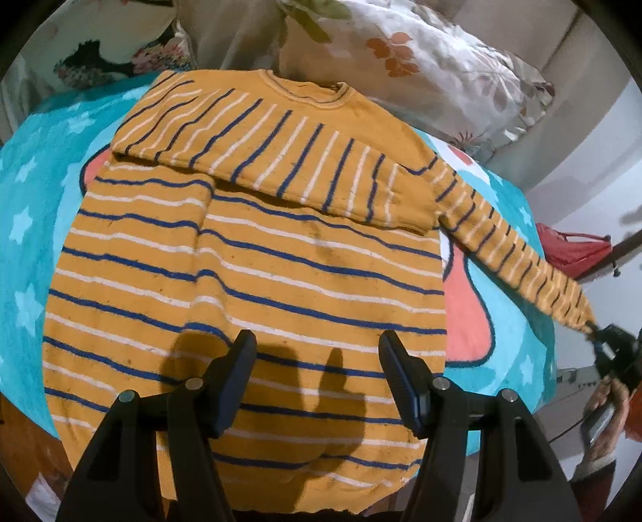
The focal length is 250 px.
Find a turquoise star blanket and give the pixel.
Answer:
(24, 225)

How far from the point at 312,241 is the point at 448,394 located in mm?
160

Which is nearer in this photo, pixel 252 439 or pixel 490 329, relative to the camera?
pixel 252 439

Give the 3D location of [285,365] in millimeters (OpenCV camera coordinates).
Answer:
(-23, 67, 161)

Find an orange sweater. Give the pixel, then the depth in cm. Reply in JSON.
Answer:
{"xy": [249, 257], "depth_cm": 18.6}

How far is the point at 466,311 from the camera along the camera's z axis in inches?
9.61

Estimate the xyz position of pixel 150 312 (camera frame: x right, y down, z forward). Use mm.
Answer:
(-117, 30, 142)

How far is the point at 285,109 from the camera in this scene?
0.235m

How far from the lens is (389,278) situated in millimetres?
211

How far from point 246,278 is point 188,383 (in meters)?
0.113

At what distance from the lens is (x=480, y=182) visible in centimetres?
35.2

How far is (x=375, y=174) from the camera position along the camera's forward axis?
0.243m

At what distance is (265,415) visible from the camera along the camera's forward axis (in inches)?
5.41

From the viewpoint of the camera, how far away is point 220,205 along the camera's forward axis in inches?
7.69

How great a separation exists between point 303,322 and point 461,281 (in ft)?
0.651

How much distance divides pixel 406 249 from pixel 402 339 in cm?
9.2

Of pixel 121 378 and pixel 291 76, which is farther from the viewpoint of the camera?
pixel 291 76

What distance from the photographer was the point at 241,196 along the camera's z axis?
0.203 m
